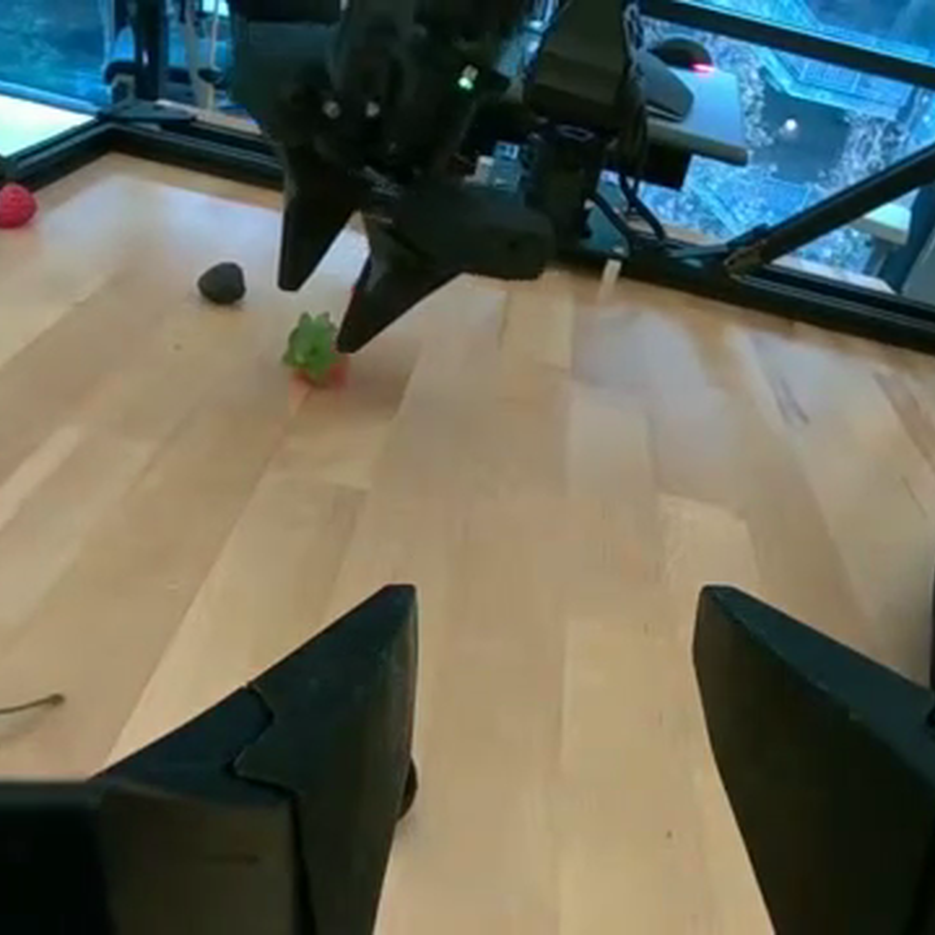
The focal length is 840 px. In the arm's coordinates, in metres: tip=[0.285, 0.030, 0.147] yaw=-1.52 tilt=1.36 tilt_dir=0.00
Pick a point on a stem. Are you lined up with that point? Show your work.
Stem: at (3, 707)
Going straight down, the gripper lands: below the picture
Error right in the picture ≈ -0.119 m
Error up in the picture ≈ 0.096 m
Picture right, in the arm's axes = (cos(yaw), sin(yaw)) = (cos(-1.52), sin(-1.52)) = (0.051, -0.999)
Picture up, in the arm's axes = (-sin(yaw), cos(yaw)) = (0.999, 0.051)
Move = error right × picture right + error up × picture up = -0.119 × (0.051, -0.999) + 0.096 × (0.999, 0.051) = (0.090, 0.124) m
Target = tip + move = (0.285, 0.030) + (0.090, 0.124) = (0.375, 0.154) m
Distance to move = √(0.090² + 0.124²) = 0.153 m
Lined up (within 0.02 m)? 0.153 ≥ 0.02, so no
